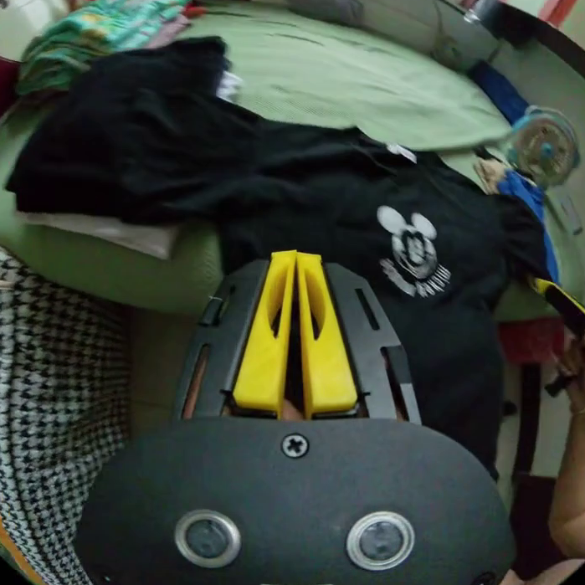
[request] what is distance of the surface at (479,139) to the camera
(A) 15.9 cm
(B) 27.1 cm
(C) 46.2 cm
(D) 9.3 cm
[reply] C
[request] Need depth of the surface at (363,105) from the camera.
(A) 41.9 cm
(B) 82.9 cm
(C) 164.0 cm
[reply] A
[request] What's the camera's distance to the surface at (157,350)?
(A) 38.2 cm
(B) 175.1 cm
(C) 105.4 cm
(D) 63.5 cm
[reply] D
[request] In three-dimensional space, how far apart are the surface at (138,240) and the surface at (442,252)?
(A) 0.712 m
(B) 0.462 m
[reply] B
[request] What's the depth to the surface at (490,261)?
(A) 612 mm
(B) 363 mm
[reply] B
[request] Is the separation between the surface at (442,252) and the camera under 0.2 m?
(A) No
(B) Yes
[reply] A
